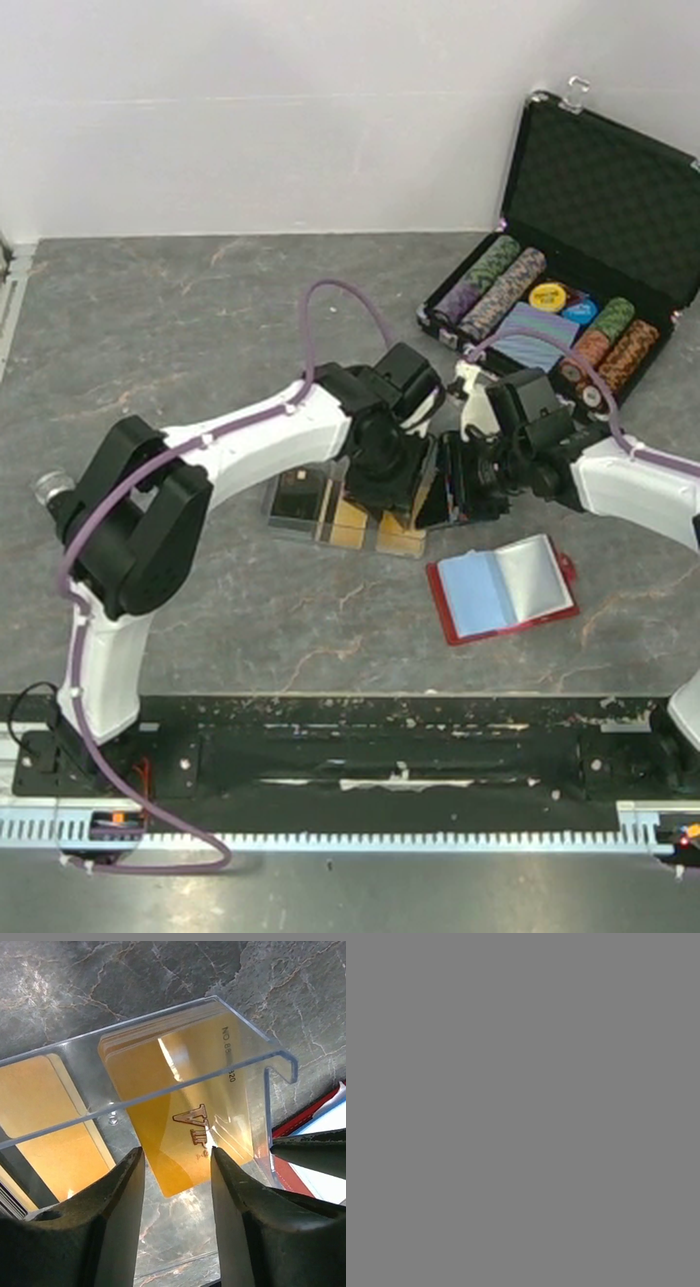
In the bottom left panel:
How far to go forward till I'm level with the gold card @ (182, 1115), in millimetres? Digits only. 7
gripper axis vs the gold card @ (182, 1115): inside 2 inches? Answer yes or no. yes
